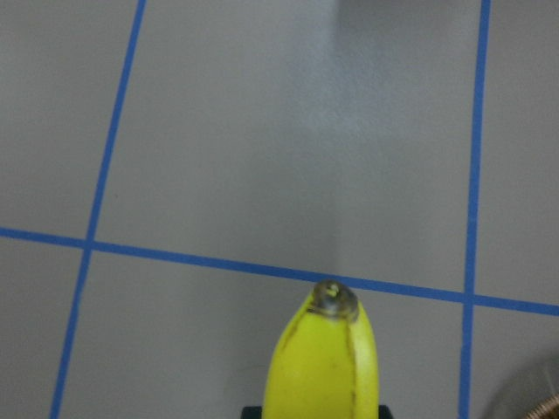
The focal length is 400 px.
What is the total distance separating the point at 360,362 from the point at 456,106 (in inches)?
15.41

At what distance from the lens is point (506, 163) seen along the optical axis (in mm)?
417

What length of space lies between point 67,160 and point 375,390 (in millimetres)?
452

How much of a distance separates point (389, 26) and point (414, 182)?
0.182 meters

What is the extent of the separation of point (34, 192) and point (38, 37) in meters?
0.197

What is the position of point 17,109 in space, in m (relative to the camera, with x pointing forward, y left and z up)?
(0.481, 0.313, 0.118)

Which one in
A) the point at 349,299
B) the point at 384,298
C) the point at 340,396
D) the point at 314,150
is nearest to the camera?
the point at 340,396

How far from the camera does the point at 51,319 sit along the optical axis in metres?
0.431

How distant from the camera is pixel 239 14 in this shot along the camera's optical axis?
476 mm

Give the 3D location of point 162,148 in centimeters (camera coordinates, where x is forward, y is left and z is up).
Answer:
(45.5, 13.3, 6.7)

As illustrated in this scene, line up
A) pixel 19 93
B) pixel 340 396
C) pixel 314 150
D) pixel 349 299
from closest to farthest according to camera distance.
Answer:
1. pixel 340 396
2. pixel 349 299
3. pixel 314 150
4. pixel 19 93

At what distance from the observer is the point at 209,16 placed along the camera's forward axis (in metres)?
0.480

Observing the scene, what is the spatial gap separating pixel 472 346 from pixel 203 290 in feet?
0.895

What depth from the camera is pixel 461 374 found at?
0.385 metres

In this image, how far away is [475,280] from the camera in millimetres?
400

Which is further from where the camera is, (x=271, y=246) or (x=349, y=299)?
(x=271, y=246)

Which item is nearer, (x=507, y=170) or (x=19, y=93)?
(x=507, y=170)

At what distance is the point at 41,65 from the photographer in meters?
0.489

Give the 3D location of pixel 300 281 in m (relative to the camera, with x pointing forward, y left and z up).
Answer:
(0.415, -0.022, -0.076)

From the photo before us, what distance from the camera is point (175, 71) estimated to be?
18.53 inches

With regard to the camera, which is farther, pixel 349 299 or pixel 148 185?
pixel 148 185

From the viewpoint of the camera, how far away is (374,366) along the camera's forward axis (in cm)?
12.1

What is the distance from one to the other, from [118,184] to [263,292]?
20.3cm
